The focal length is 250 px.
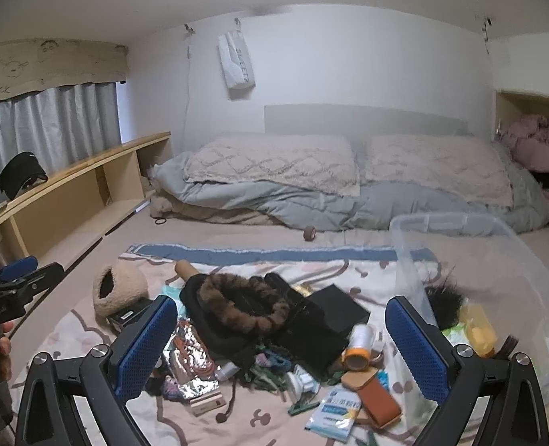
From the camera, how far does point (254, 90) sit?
44.47 inches

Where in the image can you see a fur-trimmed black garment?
(240, 308)

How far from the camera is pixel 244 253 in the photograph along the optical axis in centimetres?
71.2

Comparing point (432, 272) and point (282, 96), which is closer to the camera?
point (432, 272)

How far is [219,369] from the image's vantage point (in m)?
0.345

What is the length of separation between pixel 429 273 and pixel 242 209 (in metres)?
0.661

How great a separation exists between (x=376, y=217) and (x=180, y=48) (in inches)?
51.60

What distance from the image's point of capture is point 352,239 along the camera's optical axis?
77.1 cm

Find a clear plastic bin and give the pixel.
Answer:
(540, 284)

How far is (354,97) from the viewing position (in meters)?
1.079

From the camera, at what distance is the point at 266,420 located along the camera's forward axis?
0.282 metres

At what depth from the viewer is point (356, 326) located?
39.1 cm

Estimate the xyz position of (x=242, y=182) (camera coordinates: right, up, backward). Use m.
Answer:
(-0.116, 0.147, -0.882)

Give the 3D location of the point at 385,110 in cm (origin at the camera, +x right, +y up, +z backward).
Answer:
(55.3, 57.4, -107.0)

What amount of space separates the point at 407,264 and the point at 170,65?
1.451 meters

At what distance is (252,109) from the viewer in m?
1.176

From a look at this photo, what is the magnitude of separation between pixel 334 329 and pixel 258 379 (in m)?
0.155

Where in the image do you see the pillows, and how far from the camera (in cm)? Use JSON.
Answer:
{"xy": [272, 164], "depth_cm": 89.4}

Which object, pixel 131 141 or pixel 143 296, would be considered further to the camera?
pixel 131 141

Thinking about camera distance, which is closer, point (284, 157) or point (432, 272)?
point (432, 272)
